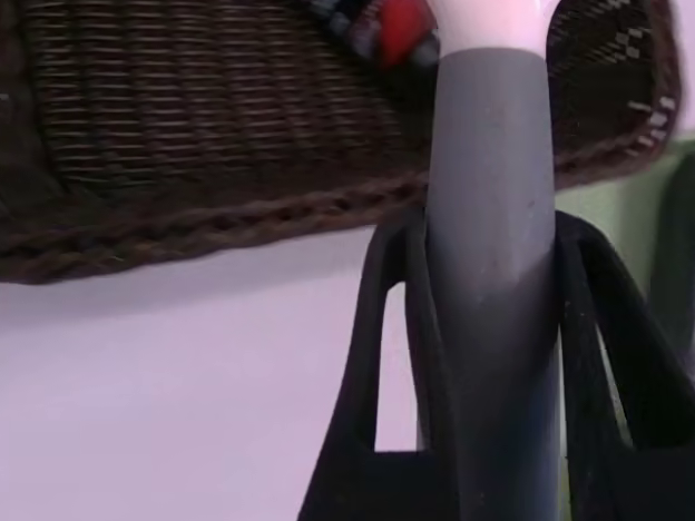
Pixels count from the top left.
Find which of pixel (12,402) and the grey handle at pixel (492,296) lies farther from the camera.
pixel (12,402)

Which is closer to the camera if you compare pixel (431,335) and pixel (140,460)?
pixel (431,335)

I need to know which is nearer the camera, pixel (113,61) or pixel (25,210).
pixel (25,210)

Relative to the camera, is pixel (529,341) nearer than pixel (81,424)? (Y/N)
Y

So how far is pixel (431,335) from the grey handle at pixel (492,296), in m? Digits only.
0.017

